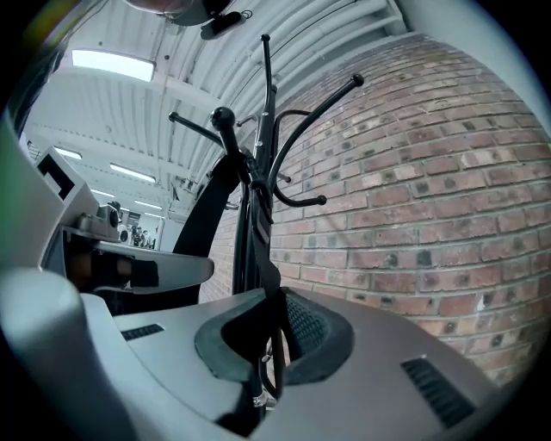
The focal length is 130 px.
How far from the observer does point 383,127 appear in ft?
1.050

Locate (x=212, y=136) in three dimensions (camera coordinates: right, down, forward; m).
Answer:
(-0.123, -0.156, 0.199)

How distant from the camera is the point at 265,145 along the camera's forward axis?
20.8cm

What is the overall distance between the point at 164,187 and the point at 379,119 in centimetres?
463.8

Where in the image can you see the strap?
(274, 298)

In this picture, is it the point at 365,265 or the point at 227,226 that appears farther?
the point at 227,226

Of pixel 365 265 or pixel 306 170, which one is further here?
pixel 306 170

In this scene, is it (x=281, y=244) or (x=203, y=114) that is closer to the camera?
(x=281, y=244)

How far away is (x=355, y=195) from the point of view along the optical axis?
0.369 m

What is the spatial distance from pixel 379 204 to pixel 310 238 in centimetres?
24.9

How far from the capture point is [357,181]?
0.373 meters

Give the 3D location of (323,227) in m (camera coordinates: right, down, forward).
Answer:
(0.151, 0.023, 0.431)

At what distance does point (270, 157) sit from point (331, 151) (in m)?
0.381

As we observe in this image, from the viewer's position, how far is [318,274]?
401 mm

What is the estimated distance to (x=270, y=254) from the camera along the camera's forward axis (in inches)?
23.20

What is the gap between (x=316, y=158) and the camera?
1.697ft

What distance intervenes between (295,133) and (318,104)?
70.2 centimetres

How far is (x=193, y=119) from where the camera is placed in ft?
4.341
